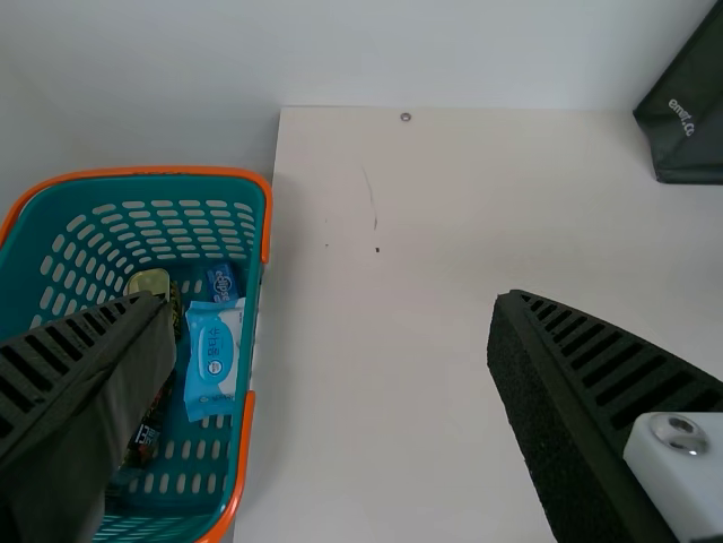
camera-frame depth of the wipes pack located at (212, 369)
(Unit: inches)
20.7in
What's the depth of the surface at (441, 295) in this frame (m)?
0.481m
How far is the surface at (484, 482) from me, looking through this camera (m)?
0.397m
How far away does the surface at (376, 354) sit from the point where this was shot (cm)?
45.1cm
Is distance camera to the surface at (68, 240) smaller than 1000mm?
Yep
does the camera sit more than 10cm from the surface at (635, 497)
Nope
